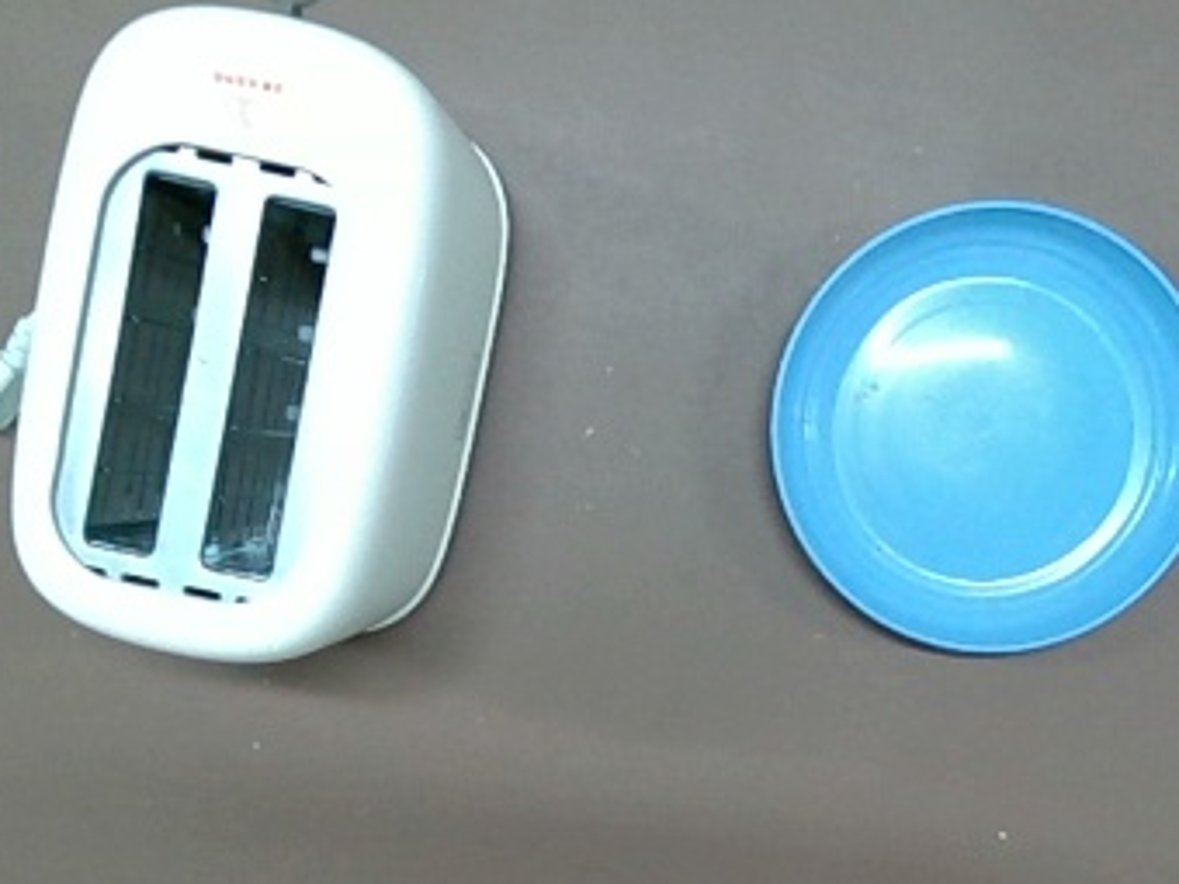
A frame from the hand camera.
Operator: is the blue plate over 5.9 in wide
Robot: yes
Operator: i need the depth for the blue plate
Robot: The camera is 23.7 in from the blue plate.
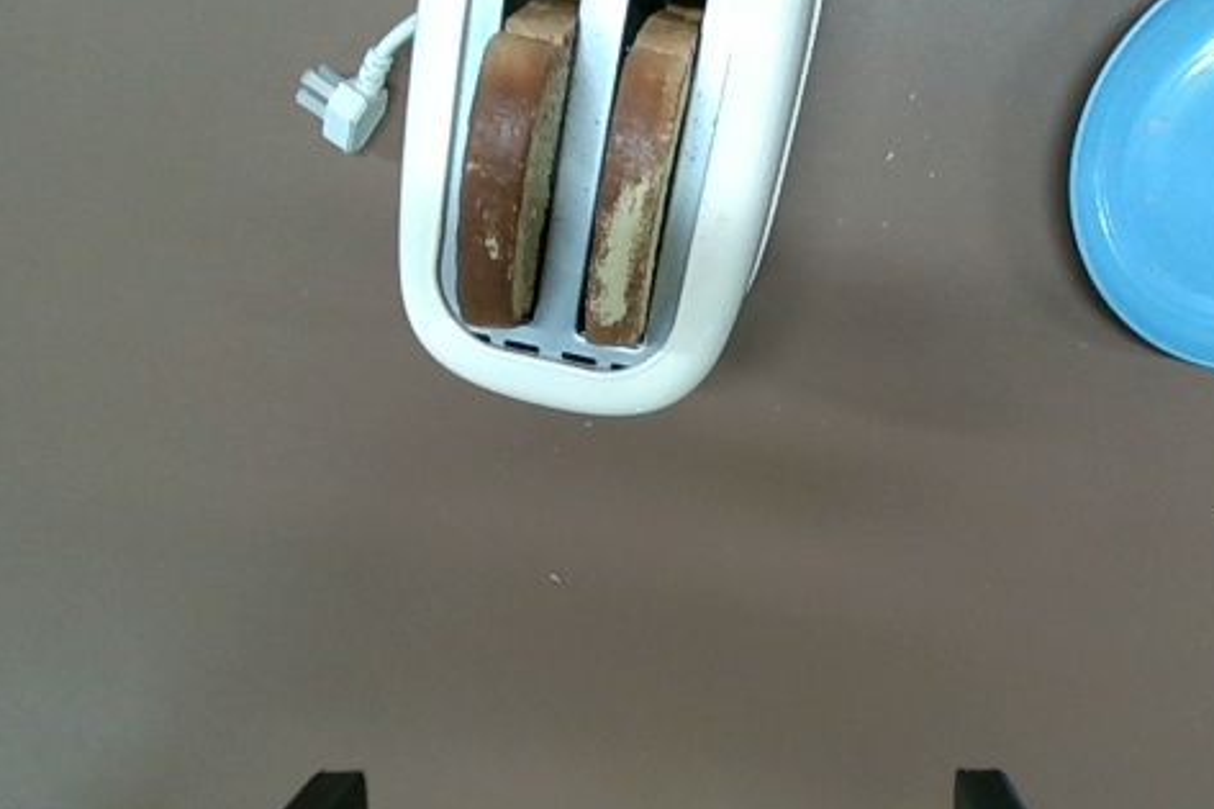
Operator: is the slice @ column 653, row 93 over 0.34 in wide
Robot: yes
Operator: i need the depth for the slice @ column 653, row 93
Robot: The camera is 11.5 in from the slice @ column 653, row 93.
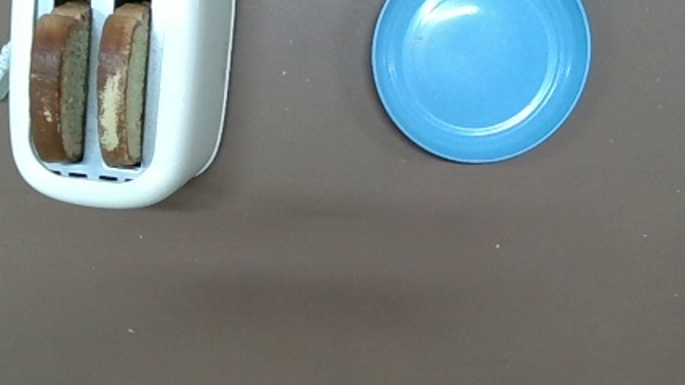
Operator: i need the depth for the slice @ column 60, row 61
Robot: The camera is 15.0 in from the slice @ column 60, row 61.
